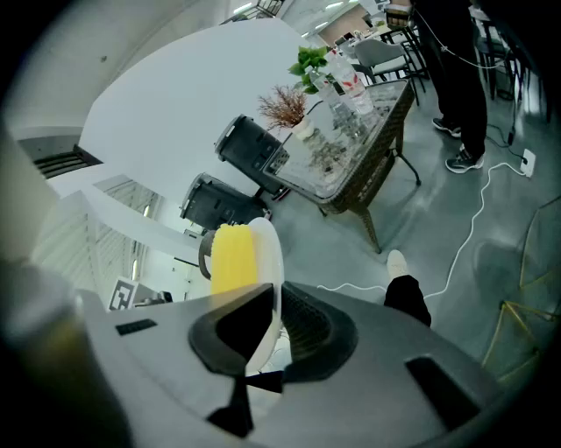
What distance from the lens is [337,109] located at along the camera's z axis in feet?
1.59

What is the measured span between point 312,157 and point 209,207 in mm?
1342

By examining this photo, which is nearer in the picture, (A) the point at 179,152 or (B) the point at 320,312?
(B) the point at 320,312

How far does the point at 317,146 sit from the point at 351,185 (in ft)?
0.93

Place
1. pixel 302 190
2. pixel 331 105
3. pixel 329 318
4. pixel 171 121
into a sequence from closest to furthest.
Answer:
pixel 329 318 → pixel 302 190 → pixel 331 105 → pixel 171 121

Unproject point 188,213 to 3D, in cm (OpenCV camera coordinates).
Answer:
(-107.5, -9.3, 138.0)

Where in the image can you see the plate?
[270,262]

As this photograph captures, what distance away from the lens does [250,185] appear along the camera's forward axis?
2174 mm

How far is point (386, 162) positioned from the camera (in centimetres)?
53.9

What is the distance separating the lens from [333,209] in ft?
1.10

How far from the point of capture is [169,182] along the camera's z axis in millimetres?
1718

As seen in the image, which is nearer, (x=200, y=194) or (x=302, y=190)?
(x=302, y=190)

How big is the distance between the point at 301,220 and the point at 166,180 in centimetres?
214.2

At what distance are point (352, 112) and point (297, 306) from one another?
645 mm

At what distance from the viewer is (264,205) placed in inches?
77.12

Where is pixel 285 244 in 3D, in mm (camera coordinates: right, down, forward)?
(60, 237, 1363)

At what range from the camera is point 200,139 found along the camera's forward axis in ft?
5.19

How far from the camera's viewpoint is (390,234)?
667 mm
